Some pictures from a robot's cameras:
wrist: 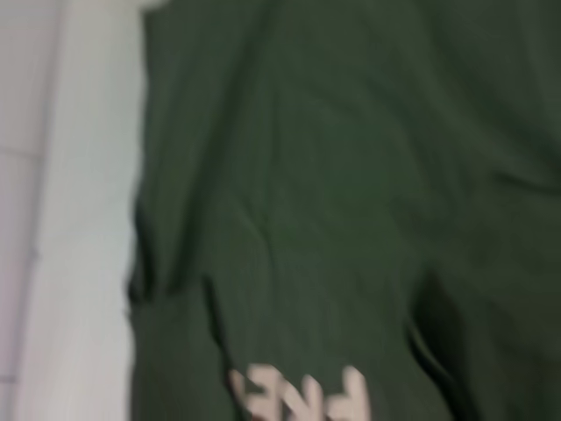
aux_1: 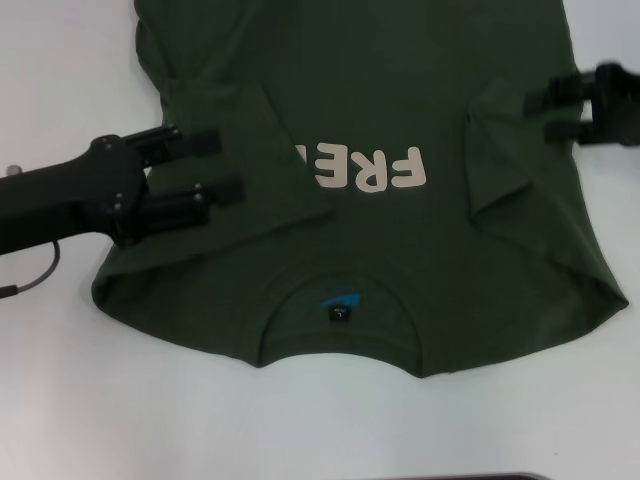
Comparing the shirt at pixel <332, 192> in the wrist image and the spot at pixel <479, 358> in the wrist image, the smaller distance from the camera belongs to the spot at pixel <479, 358> in the wrist image.
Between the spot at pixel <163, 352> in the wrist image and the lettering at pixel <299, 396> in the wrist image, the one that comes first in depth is the lettering at pixel <299, 396> in the wrist image.
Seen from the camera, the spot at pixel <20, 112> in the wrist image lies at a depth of 973 mm.
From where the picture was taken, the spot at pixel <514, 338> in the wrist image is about 237 mm away.
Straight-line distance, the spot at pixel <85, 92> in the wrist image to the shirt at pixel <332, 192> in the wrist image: 637 mm.
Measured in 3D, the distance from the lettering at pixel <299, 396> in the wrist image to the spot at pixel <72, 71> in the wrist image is 797 mm.
